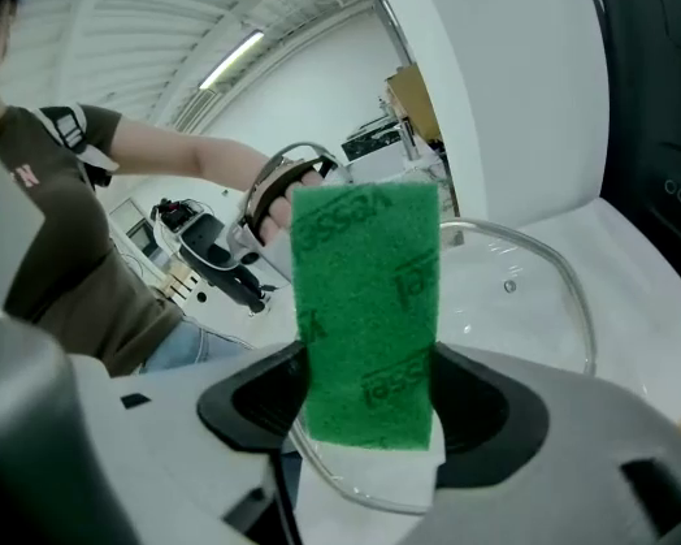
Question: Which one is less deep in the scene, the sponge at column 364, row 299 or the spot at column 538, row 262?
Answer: sponge at column 364, row 299

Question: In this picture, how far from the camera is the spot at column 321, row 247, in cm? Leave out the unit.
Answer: 8

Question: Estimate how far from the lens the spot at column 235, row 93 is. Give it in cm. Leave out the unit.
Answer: 245

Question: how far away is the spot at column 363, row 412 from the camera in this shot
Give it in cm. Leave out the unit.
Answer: 9

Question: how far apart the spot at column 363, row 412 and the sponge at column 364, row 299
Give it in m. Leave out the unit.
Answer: 0.06

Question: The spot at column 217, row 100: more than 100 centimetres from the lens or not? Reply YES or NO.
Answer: YES

